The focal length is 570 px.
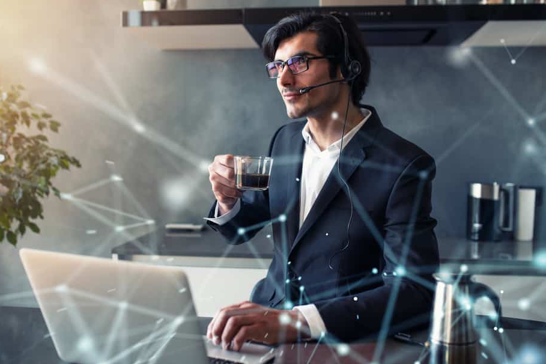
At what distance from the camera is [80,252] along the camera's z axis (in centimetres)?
311

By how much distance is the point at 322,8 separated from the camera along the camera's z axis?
2.29 metres

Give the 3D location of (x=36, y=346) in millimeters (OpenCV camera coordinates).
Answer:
(-494, 344, 1192)

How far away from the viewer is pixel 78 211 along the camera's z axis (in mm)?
3118

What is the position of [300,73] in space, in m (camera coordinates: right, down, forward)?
(0.08, -0.32, 1.71)

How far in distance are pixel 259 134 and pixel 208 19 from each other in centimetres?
78

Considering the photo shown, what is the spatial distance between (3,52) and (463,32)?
238 centimetres

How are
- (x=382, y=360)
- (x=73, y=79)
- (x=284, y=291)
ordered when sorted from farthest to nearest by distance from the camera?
(x=73, y=79), (x=284, y=291), (x=382, y=360)

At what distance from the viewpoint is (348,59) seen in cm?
175

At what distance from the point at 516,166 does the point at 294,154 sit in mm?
1488

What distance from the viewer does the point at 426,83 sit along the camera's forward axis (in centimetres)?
285

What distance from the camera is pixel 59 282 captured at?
0.98 meters

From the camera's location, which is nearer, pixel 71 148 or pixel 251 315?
pixel 251 315

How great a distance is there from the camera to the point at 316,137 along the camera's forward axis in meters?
1.85

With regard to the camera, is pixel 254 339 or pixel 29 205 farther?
pixel 29 205

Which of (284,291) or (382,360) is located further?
(284,291)

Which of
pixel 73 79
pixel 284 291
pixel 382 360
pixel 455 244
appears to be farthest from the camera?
pixel 73 79

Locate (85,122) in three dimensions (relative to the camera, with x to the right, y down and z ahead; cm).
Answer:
(-101, -32, 308)

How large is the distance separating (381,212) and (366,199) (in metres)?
0.06

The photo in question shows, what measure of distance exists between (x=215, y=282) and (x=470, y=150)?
1.43 metres

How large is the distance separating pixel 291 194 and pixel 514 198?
138 cm

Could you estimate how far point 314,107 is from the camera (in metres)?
1.74

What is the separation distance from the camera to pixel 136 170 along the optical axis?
3.06m
